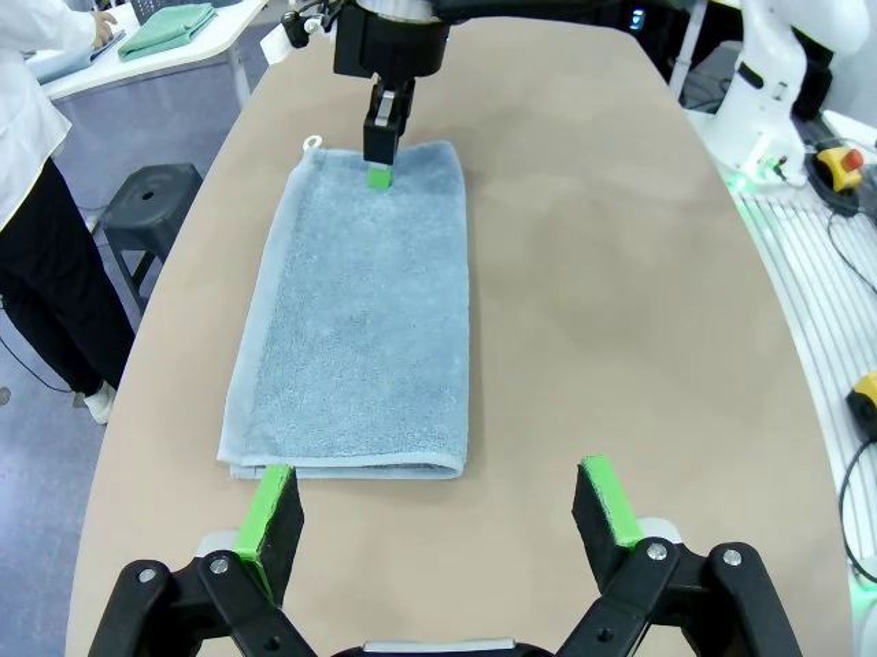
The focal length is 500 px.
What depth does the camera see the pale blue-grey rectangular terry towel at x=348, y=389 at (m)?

About 0.358 m

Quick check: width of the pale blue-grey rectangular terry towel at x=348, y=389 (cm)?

About 18.0 cm

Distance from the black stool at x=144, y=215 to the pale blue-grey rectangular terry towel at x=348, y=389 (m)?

About 1.116 m

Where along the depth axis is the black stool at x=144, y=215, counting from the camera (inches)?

About 44.7 in

